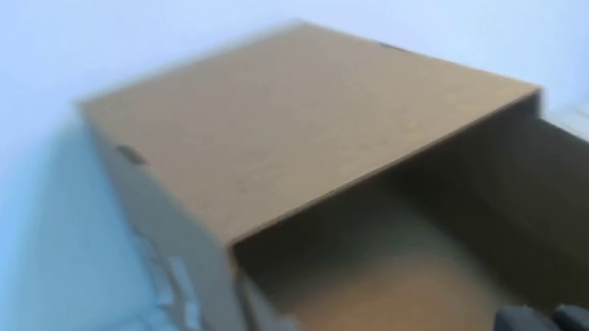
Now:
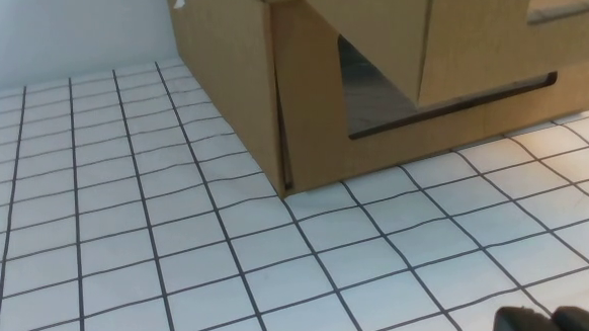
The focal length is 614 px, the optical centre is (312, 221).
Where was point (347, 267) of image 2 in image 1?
out of view
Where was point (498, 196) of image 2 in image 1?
out of view
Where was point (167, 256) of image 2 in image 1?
out of view
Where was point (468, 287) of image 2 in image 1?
out of view
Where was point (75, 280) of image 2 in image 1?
out of view
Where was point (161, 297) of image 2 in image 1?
out of view
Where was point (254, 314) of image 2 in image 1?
out of view
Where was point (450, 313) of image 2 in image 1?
out of view
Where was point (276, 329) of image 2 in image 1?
out of view
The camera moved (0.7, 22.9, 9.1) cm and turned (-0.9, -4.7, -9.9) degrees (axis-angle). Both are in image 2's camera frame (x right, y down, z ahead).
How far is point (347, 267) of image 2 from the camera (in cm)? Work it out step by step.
Same point in image 1: out of view, so can't triangulate
Estimated depth ≈ 32.0 cm
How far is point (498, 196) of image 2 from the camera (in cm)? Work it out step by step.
Same point in image 1: out of view, so can't triangulate
Estimated depth ≈ 36.1 cm
